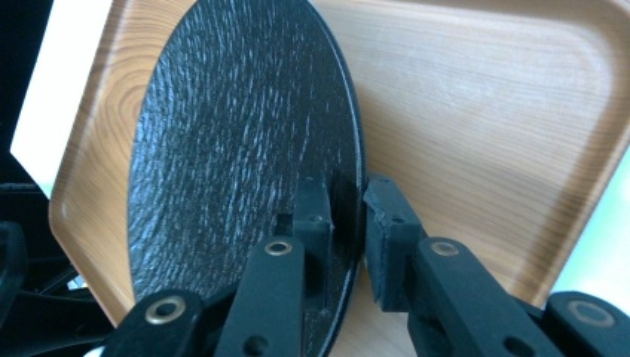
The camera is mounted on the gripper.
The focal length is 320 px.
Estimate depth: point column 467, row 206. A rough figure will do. Around 129mm.
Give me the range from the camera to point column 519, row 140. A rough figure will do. 122mm from the camera.
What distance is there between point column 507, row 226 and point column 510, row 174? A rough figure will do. Looks like 20mm.
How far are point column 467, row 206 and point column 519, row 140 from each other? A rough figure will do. Close to 31mm.
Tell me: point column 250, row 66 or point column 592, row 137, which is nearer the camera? Going with point column 592, row 137.
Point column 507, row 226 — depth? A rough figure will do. 121mm or so.
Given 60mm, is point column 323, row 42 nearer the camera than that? No.
